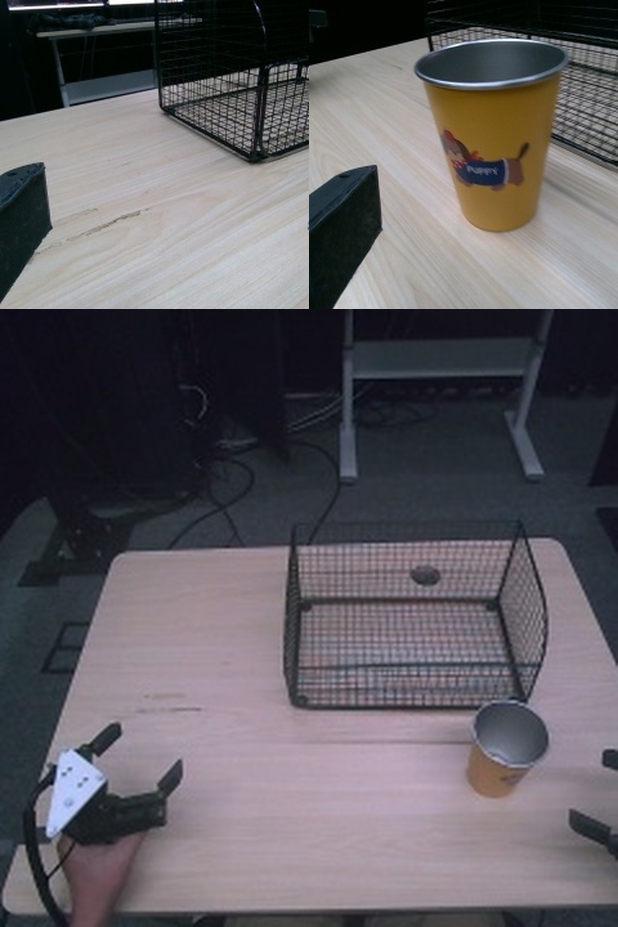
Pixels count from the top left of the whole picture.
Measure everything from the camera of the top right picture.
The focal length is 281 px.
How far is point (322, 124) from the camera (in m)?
0.359
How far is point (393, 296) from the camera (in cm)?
16.5
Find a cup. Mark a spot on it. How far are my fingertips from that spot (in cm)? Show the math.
Where the fingertips would meet: at (504, 170), depth ≈ 11.2 cm
Cup: at (493, 129), depth ≈ 14.2 cm
Ahead = object depth - fingertip depth = 14.2 - 11.2 = 3.0 cm
Right of the fingertips ≈ -0.3 cm
Down from the fingertips ≈ -1.9 cm
Distance = sqrt(ahead^2 + right^2 + down^2) = sqrt(3.0^2 + (-0.3)^2 + (-1.9)^2) = 3.6 cm
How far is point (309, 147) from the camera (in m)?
0.315
